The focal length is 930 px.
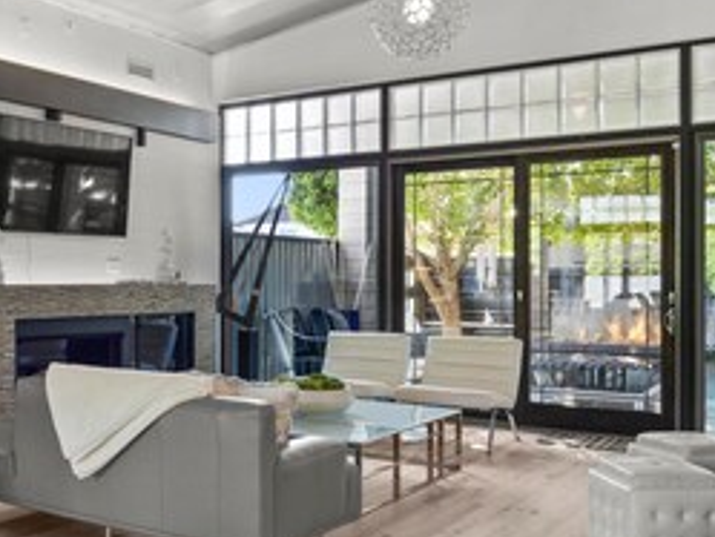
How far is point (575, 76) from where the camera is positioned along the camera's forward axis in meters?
7.34

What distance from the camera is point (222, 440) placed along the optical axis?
354 cm

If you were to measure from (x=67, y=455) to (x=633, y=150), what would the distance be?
4905mm

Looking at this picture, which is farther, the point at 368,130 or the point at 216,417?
the point at 368,130

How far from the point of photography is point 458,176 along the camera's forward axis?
7805mm

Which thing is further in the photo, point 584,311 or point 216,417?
point 584,311

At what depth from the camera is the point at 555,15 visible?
733cm

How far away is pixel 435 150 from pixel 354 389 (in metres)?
2.38

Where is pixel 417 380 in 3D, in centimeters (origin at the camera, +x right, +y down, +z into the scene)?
(41, 84, 725)

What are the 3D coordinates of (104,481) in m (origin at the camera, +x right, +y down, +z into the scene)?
(-1.07, 0.90, 3.81)

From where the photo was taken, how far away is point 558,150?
743cm

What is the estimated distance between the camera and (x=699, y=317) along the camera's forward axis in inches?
275

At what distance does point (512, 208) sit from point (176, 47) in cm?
331

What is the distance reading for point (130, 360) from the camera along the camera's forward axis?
740 centimetres

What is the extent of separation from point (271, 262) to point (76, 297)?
7.84 ft

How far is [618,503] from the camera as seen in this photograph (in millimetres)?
4171

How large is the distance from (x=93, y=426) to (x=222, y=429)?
60cm

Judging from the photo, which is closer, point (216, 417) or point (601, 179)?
point (216, 417)

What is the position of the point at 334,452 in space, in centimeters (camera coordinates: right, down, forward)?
(-12, 77, 400)

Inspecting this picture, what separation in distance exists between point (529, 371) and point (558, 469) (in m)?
1.51

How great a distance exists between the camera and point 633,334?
23.8 ft
